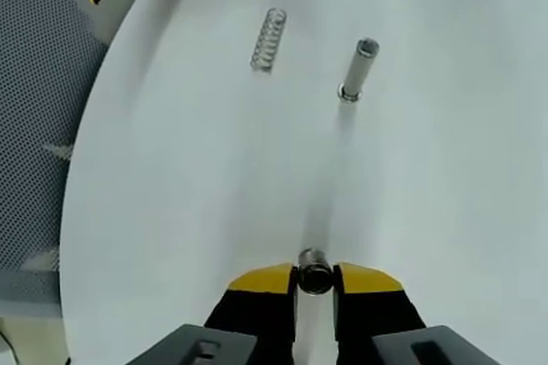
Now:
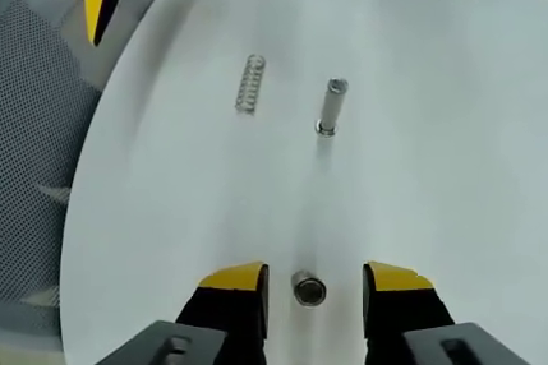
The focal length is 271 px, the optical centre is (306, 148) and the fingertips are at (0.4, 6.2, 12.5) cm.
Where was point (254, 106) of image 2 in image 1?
[272, 64]
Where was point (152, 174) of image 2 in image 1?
[158, 134]
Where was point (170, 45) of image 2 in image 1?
out of view
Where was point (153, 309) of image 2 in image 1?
[157, 284]
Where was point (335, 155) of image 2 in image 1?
[357, 123]
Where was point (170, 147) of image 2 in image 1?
[178, 105]
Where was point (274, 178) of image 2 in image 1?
[289, 144]
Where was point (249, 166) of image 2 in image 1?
[263, 130]
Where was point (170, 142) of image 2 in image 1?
[178, 100]
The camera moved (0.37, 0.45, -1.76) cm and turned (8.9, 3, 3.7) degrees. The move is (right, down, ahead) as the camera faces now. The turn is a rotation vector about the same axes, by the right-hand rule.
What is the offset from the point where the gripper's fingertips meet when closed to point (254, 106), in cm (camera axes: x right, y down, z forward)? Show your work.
In image 1: (272, 64)
Lens distortion: small
Corrected for the turn = (272, 64) rotated by (-8.9, -3, -3.7) degrees = (255, 111)
Disparity in y = 111 - 106 = 5 px, too small to triangulate
Depth by eye ≈ 21.3 cm
Right of the camera = (x - centre x) * depth / focal length = (254 - 306) * 21.3 / 271 = -4.1 cm
Down from the camera = (y - centre y) * depth / focal length = (106 - 148) * 21.3 / 271 = -3.3 cm
Offset = (right, down, depth) - fingertips = (-4.1, -3.3, 21.3) - (0.4, 6.2, 12.5) = (-4.5, -9.5, 8.8) cm
Between the fingers? no
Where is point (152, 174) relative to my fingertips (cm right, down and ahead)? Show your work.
In image 1: (158, 134)
Lens distortion: too large to triangulate
Depth by eye ≈ 18.5 cm
Right of the camera ≈ -11.9 cm
Down from the camera ≈ 2.0 cm
Offset = (right, down, depth) - fingertips = (-11.9, 2.0, 18.5) - (0.4, 6.2, 12.5) = (-12.3, -4.2, 6.0) cm
Between the fingers? no
